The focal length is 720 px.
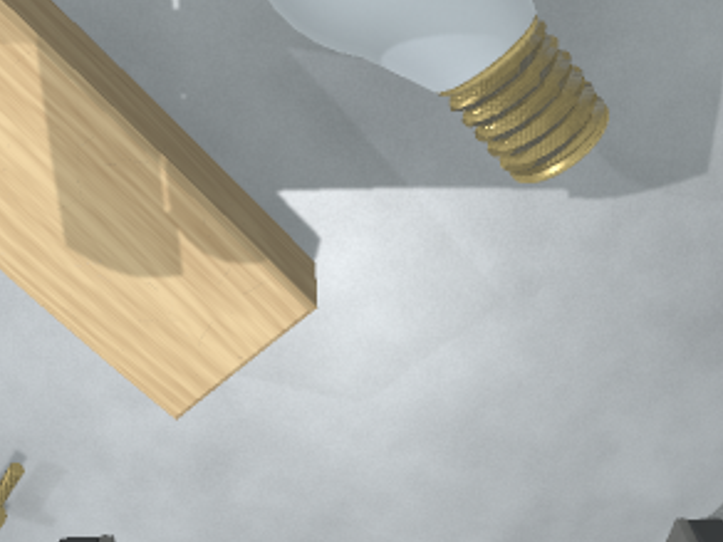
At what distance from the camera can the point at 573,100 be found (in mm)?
130

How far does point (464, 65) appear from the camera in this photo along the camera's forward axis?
12.4 cm

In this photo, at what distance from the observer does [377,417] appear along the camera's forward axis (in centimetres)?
19.9

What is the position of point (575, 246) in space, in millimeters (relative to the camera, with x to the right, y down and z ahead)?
(55, -7, 181)

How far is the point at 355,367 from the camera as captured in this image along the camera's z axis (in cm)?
19.1

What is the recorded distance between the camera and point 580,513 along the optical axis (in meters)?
0.222

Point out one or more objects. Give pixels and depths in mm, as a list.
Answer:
- block [97,201]: 139 mm

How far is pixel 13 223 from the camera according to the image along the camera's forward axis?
13.9cm

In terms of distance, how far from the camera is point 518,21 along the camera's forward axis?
4.78 inches

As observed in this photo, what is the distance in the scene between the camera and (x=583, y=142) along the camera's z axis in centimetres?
13.3
